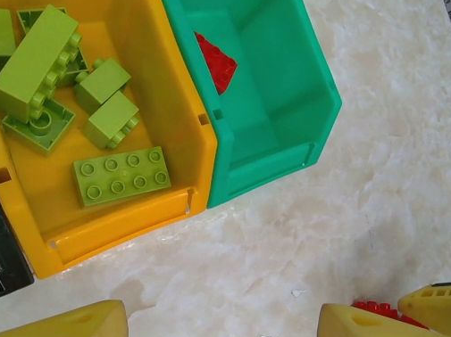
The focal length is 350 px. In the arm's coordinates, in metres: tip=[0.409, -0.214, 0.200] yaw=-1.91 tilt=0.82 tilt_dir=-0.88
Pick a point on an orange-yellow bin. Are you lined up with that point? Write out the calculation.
Orange-yellow bin: pixel (117, 8)
Spot straight below the gripper: (98, 286)
Error right in the image: about -0.010 m (as if seen from straight overhead; perspective puts the point's pixel right of the landing spot)
Error up in the image: about 0.195 m
Image right, in the arm's axes = (cos(yaw), sin(yaw)) = (cos(-1.91), sin(-1.91)) = (-0.333, -0.943)
Image up, in the arm's axes = (-sin(yaw), cos(yaw)) = (0.943, -0.333)
Move = error right * image right + error up * image up = -0.010 * (-0.333, -0.943) + 0.195 * (0.943, -0.333) = (0.187, -0.056) m
Goal = tip + move = (0.409, -0.214) + (0.187, -0.056) = (0.596, -0.270) m
Length of the move = sqrt(0.187^2 + (-0.056)^2) = 0.195 m
Lined up (within 0.02 m)? 0.195 >= 0.02, so no
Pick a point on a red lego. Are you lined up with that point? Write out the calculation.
Red lego: pixel (222, 66)
Spot straight below the gripper: (98, 286)
Error right in the image: about 0.081 m
Error up in the image: about 0.181 m
Image right, in the arm's axes = (cos(yaw), sin(yaw)) = (cos(-1.91), sin(-1.91)) = (-0.333, -0.943)
Image up, in the arm's axes = (-sin(yaw), cos(yaw)) = (0.943, -0.333)
Move = error right * image right + error up * image up = 0.081 * (-0.333, -0.943) + 0.181 * (0.943, -0.333) = (0.144, -0.137) m
Goal = tip + move = (0.409, -0.214) + (0.144, -0.137) = (0.553, -0.351) m
Length of the move = sqrt(0.144^2 + (-0.137)^2) = 0.199 m
Lined up (within 0.02 m)? 0.199 >= 0.02, so no
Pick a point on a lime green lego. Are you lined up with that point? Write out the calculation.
Lime green lego: pixel (120, 176)
Spot straight below the gripper: (98, 286)
Error right in the image: about 0.005 m
Error up in the image: about 0.077 m
Image right, in the arm's axes = (cos(yaw), sin(yaw)) = (cos(-1.91), sin(-1.91)) = (-0.333, -0.943)
Image up, in the arm's axes = (-sin(yaw), cos(yaw)) = (0.943, -0.333)
Move = error right * image right + error up * image up = 0.005 * (-0.333, -0.943) + 0.077 * (0.943, -0.333) = (0.071, -0.030) m
Goal = tip + move = (0.409, -0.214) + (0.071, -0.030) = (0.480, -0.244) m
Length of the move = sqrt(0.071^2 + (-0.030)^2) = 0.077 m
Lined up (within 0.02 m)? 0.077 >= 0.02, so no
